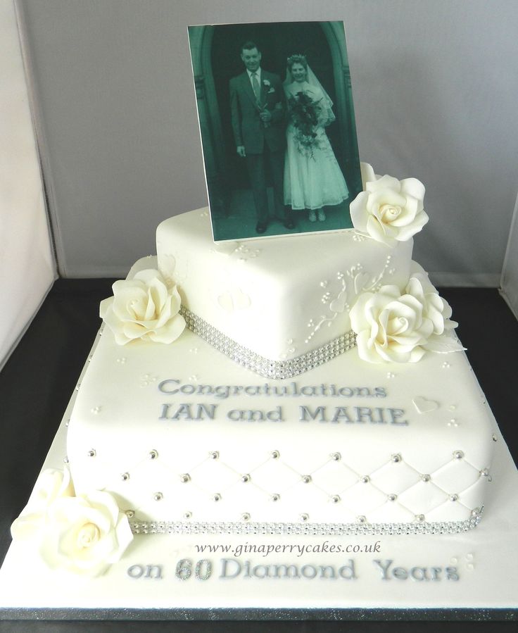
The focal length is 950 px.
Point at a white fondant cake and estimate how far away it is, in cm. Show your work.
Pixel: (287, 419)
Edges: (16, 521), (452, 338)
Size in the image = √((452 - 16)² + (521 - 338)²) = 473 px
Real size ≈ 29.5 cm
Depth = focal length × real size / size in the image = 950 × 29.5 / 473 = 59.2 cm
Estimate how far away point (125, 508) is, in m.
0.593
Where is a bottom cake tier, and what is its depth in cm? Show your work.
Pixel: (281, 441)
Edges: (70, 427), (489, 455)
Size in the image = √((489 - 70)² + (455 - 427)²) = 420 px
Real size ≈ 25.7 cm
Depth = focal length × real size / size in the image = 950 × 25.7 / 420 = 58.1 cm
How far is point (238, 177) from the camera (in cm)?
63.5
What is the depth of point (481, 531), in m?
0.603
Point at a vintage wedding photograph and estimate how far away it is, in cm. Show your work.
Pixel: (275, 127)
Edges: (262, 24), (288, 233)
Size in the image = √((288 - 262)² + (233 - 24)²) = 211 px
Real size ≈ 14.1 cm
Depth = focal length × real size / size in the image = 950 × 14.1 / 211 = 63.5 cm
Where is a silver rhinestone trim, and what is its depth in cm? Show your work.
Pixel: (305, 527)
Edges: (133, 530), (479, 522)
Size in the image = √((479 - 133)² + (530 - 522)²) = 346 px
Real size ≈ 21.8 cm
Depth = focal length × real size / size in the image = 950 × 21.8 / 346 = 59.9 cm
